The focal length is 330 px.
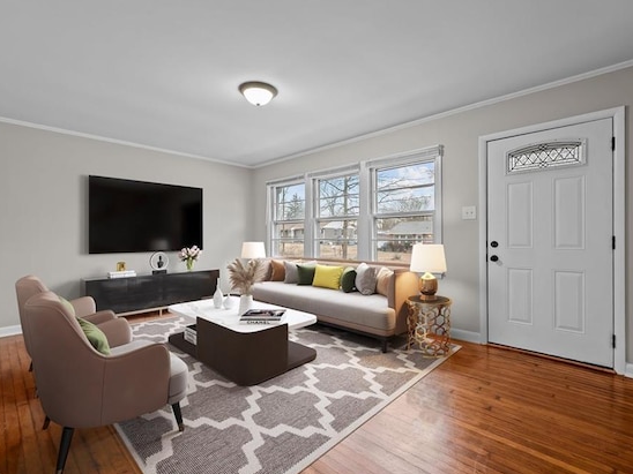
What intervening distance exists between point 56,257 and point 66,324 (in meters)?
3.44

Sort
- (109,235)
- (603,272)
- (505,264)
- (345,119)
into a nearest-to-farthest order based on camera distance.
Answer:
(603,272)
(505,264)
(345,119)
(109,235)

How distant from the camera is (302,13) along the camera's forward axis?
204 centimetres

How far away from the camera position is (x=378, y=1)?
1.94 metres

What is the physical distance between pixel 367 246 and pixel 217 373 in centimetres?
255

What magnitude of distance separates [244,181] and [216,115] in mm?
2566

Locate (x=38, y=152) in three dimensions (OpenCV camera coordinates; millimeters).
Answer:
(-3407, -1035, 4106)

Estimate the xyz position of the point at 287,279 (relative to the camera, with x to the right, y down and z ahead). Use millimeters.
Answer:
(-429, 625, 4858)

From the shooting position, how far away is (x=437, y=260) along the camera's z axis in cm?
320

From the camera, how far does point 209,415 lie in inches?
83.2

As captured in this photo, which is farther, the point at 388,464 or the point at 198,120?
the point at 198,120

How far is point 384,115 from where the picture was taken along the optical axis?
378 centimetres

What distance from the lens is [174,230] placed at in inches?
206

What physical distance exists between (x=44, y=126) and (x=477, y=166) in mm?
5109

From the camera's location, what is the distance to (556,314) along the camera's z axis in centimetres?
300

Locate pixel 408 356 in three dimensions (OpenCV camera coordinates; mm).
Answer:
(869, 1136, 3130)

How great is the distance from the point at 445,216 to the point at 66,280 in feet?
15.7

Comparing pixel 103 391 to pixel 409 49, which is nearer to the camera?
pixel 103 391

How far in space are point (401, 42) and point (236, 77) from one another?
1.40 m

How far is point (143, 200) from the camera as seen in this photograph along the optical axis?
491cm

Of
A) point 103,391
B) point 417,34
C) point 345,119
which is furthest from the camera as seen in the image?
point 345,119

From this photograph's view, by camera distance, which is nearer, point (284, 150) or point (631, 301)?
point (631, 301)

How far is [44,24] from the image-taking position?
216 centimetres
